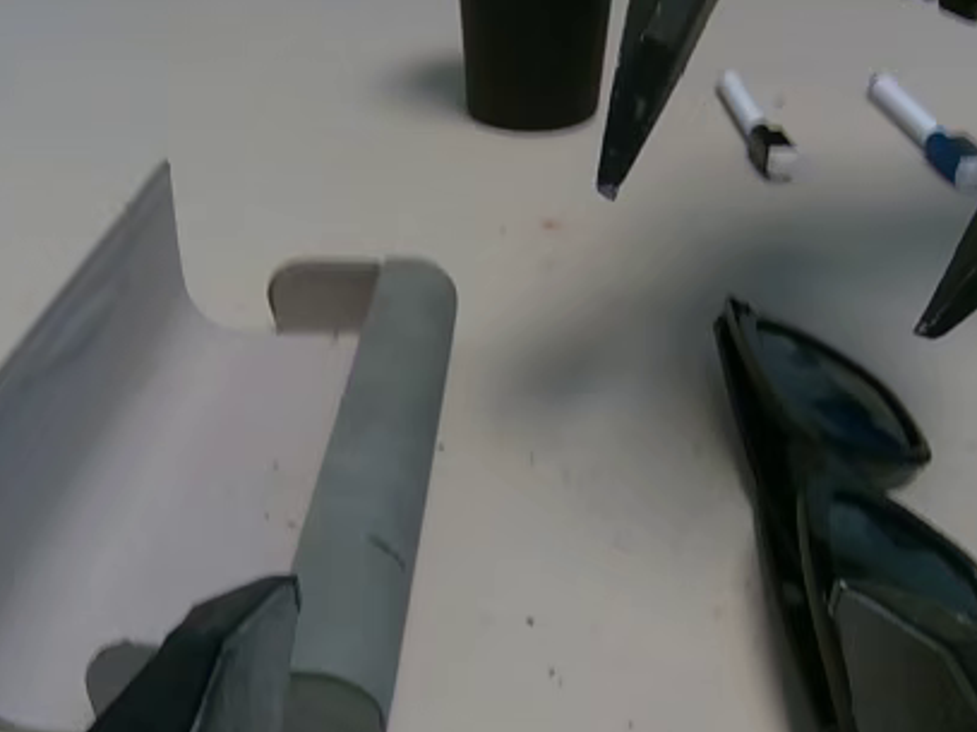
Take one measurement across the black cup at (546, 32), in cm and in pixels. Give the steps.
Actual span ≈ 5.9 cm
Edge pixels: (464, 32), (606, 32)
Span in pixels = 606 - 464 = 142 px
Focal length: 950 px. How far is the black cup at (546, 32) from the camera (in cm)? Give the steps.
Depth = focal length · actual span / span in pixels = 950 · 5.9 / 142 = 39.5 cm
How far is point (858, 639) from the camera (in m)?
0.11
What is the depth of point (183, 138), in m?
0.41
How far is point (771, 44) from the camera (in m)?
0.49
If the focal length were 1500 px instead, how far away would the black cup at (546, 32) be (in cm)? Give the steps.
Depth = focal length · actual span / span in pixels = 1500 · 5.9 / 142 = 62.3 cm
